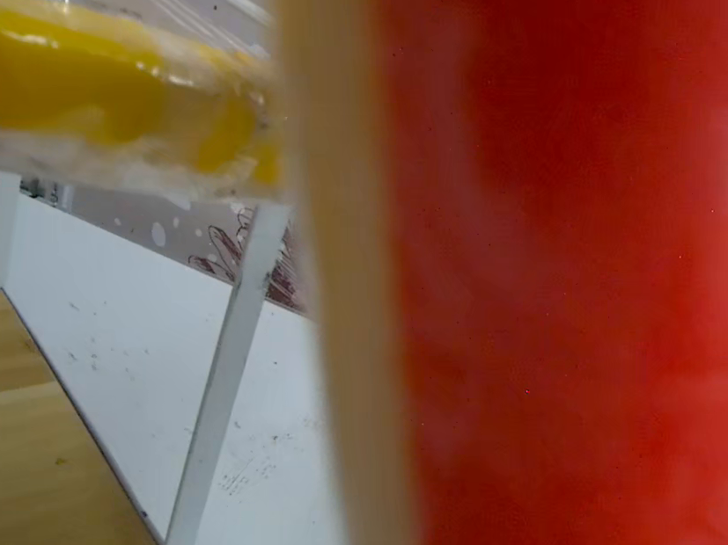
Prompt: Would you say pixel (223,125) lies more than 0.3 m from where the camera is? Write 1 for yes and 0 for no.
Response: 0

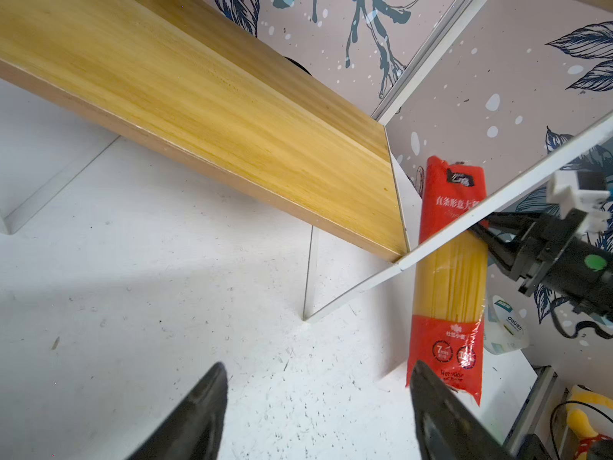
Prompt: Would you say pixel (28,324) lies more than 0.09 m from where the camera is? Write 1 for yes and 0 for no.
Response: 1

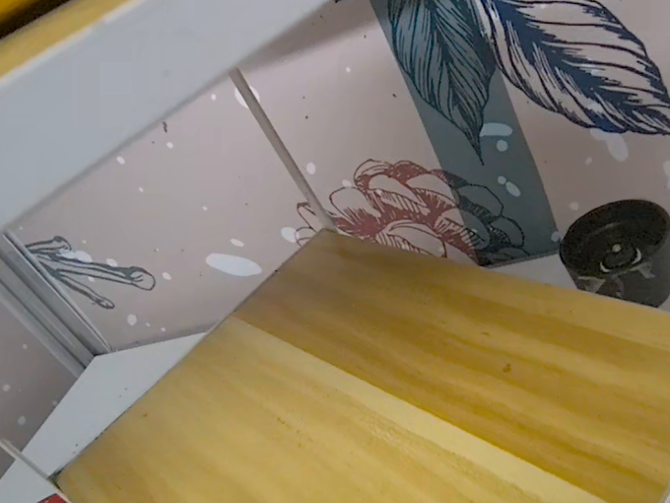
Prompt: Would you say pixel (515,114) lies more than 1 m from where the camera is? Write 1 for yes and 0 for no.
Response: 0

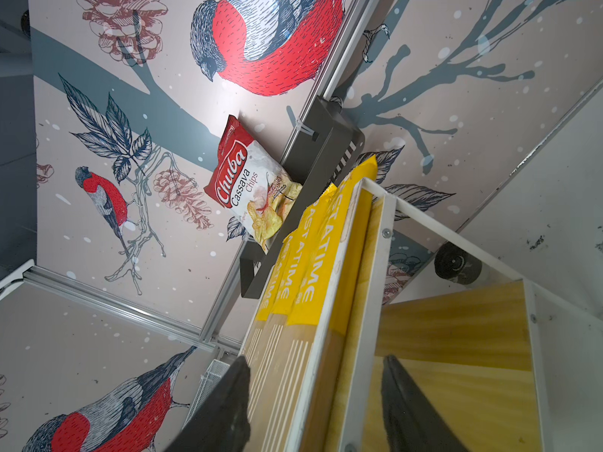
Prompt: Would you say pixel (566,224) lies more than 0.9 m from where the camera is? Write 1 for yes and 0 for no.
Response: 0

